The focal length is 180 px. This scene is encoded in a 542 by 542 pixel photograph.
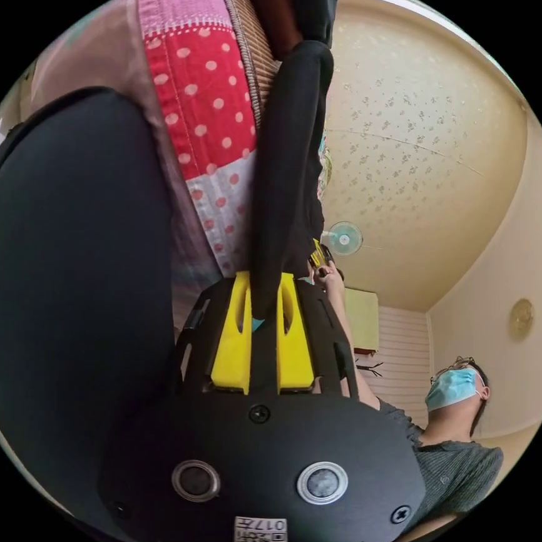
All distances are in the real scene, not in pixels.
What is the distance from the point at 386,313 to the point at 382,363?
3.023ft

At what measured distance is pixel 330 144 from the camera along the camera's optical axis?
4.218 feet

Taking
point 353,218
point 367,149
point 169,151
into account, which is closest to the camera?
point 169,151

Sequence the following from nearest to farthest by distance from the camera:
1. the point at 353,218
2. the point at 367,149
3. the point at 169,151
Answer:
the point at 169,151 < the point at 367,149 < the point at 353,218

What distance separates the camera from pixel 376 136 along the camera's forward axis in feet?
3.591

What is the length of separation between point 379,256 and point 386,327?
140.2 cm

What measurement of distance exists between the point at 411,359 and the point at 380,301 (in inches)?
47.69

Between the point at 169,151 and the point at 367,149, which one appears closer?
the point at 169,151

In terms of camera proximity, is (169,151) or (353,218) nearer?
(169,151)

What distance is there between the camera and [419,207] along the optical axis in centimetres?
141.8

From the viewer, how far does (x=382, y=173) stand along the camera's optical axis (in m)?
1.331

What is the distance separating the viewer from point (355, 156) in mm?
1302

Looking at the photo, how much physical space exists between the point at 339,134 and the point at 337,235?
3.254 ft

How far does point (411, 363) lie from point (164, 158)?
3.665m

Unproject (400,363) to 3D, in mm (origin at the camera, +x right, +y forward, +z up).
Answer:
(2195, 2221, -1541)

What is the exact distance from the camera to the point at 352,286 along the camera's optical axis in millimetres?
2729

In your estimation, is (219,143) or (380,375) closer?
(219,143)

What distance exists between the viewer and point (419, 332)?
8.120 ft

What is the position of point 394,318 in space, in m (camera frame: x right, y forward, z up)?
(2.271, 2.686, -0.849)

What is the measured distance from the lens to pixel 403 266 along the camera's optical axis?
2.093 meters

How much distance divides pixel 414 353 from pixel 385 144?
319.9 centimetres

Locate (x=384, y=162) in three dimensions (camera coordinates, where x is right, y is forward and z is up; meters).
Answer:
(1.048, 1.243, 1.007)

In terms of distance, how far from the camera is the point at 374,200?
1.572 metres
